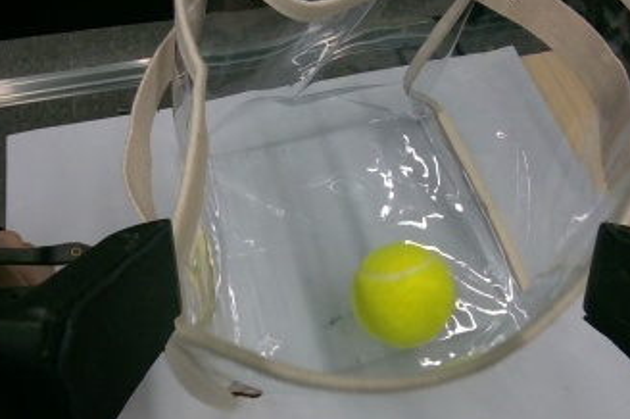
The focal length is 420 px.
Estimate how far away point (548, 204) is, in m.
0.373
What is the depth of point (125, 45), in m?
1.228
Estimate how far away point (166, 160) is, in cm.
36.6
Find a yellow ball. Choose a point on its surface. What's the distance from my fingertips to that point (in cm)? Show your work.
Where the fingertips would meet: at (378, 233), depth ~ 11.2 cm
Yellow ball: at (404, 295), depth ~ 26.1 cm
Ahead = object depth - fingertip depth = 26.1 - 11.2 = 14.9 cm
Right of the fingertips ~ 2.8 cm
Down from the fingertips ~ 4.7 cm
Total distance = sqrt(ahead**2 + right**2 + down**2) = sqrt(14.9**2 + 2.8**2 + 4.7**2) = 15.9 cm
